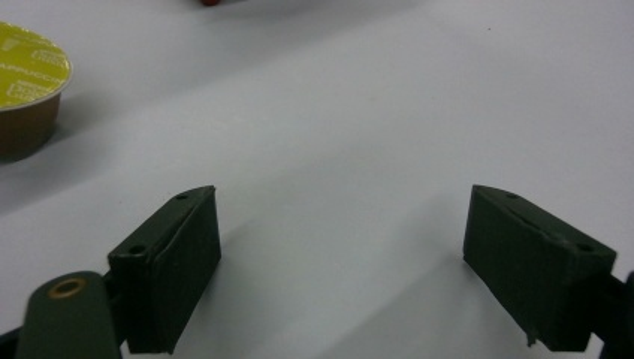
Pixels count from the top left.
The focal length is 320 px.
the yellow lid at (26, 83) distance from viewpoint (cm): 10.4
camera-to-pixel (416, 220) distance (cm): 11.2
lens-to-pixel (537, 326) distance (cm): 6.8
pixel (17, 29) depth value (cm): 11.9
